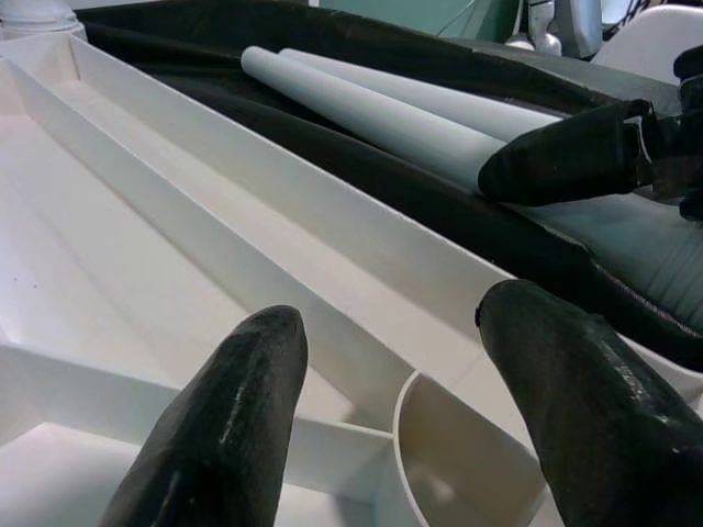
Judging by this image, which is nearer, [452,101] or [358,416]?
[358,416]

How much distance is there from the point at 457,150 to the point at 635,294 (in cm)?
10.0

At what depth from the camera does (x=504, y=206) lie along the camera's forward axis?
19.1 cm

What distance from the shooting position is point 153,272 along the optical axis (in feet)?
0.66

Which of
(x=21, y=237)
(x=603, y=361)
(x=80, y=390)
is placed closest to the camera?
(x=603, y=361)

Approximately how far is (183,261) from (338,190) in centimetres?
7.8

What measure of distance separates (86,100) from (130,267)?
201 millimetres

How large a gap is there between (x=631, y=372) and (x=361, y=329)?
0.09m

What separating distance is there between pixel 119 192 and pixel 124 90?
112 millimetres

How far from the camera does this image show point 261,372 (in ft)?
0.24

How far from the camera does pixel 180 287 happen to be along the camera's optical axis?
0.635 ft

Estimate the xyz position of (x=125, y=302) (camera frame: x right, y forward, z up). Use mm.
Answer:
(-95, 184, -16)

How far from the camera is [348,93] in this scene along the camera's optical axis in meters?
0.27

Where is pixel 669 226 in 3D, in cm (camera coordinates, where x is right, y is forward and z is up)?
(11.5, 16.5, 1.4)

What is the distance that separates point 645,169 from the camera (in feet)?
0.47

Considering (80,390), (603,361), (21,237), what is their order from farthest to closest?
1. (21,237)
2. (80,390)
3. (603,361)

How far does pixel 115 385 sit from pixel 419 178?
0.486ft

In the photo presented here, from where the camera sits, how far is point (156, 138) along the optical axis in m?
0.28

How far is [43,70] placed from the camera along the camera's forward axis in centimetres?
33.4

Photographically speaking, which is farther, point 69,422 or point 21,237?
point 21,237

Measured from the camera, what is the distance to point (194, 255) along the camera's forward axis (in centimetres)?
20.2

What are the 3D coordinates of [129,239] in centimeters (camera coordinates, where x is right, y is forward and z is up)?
(-11.0, 21.6, 1.2)

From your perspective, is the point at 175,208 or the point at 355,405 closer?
the point at 355,405
